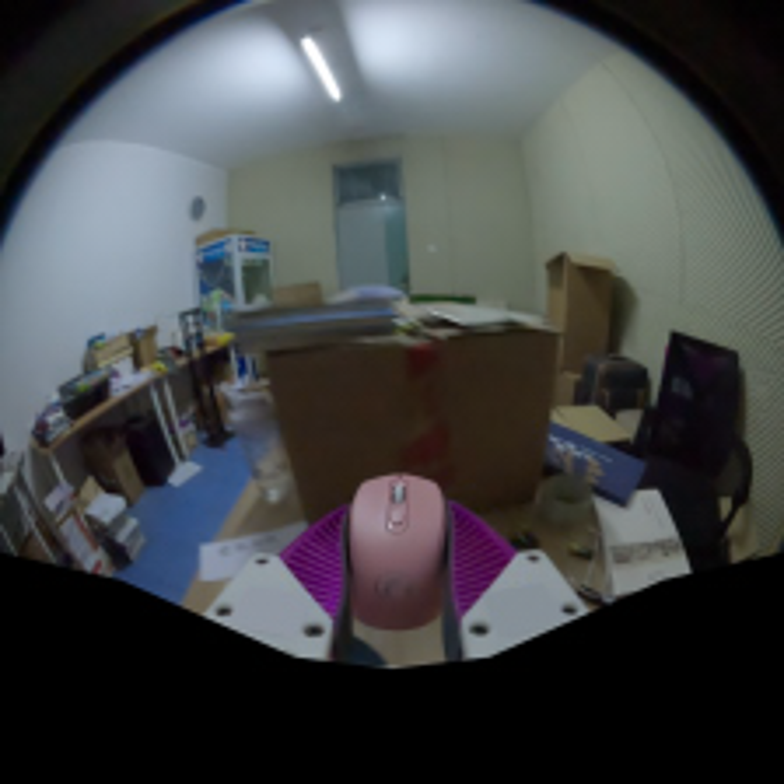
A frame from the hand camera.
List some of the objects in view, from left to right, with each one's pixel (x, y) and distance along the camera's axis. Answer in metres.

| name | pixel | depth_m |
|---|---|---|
| white paper sheet | [222, 558] | 0.403 |
| blue white display cabinet | [236, 271] | 2.792 |
| clear plastic bottle | [250, 414] | 0.490 |
| large brown cardboard box | [463, 411] | 0.411 |
| tall cardboard box | [579, 285] | 1.670 |
| blue box | [607, 470] | 0.499 |

